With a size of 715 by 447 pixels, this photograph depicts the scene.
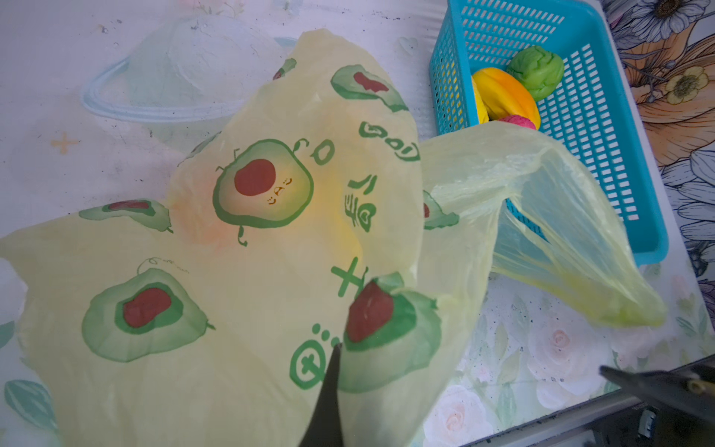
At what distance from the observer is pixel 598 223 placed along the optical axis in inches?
5.60

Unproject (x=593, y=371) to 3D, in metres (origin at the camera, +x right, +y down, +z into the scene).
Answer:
(0.357, 0.213, 0.366)

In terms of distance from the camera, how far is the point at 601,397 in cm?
36.3

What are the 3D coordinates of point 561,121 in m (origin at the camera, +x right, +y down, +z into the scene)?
(0.344, -0.141, 0.405)

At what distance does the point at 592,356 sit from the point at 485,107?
383 millimetres

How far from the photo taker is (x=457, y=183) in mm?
142

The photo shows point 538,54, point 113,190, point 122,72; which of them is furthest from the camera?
point 538,54

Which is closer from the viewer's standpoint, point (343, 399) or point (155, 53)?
point (343, 399)

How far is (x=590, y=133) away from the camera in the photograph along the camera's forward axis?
0.37 meters

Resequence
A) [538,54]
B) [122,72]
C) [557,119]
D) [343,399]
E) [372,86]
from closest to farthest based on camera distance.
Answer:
[343,399], [372,86], [122,72], [538,54], [557,119]

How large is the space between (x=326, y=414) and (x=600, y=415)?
20.14 inches

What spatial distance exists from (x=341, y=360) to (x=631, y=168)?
47.3 cm

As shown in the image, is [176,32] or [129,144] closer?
[129,144]

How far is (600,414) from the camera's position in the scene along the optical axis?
1.158 ft

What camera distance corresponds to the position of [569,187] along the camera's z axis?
14.3 centimetres

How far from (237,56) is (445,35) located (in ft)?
0.92

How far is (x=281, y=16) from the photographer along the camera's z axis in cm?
36.4

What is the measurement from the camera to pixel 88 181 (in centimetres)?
26.5

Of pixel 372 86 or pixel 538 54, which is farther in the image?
pixel 538 54

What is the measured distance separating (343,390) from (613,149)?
0.49 meters

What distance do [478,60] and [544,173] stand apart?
1.197 ft

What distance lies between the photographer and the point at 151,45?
12.21 inches

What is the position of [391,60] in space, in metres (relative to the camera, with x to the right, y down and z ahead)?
(0.068, -0.227, 0.395)
